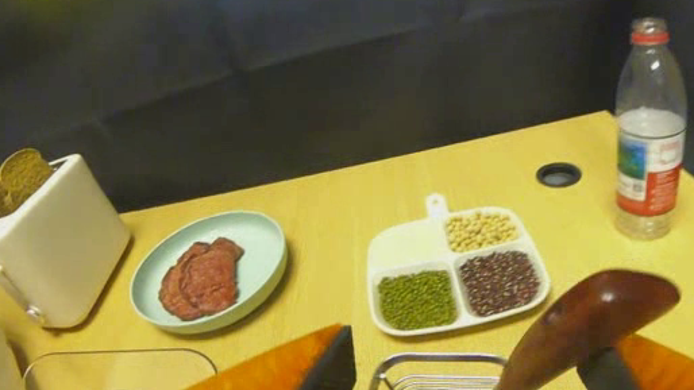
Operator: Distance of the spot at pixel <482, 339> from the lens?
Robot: Roughly 0.309 m.
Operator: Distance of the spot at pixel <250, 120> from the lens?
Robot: Roughly 0.656 m.
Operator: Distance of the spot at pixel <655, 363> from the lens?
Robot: Roughly 0.092 m.
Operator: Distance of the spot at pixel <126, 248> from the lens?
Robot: Roughly 0.591 m.
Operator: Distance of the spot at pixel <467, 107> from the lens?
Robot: Roughly 0.620 m.
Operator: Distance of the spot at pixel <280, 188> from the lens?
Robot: Roughly 0.636 m.
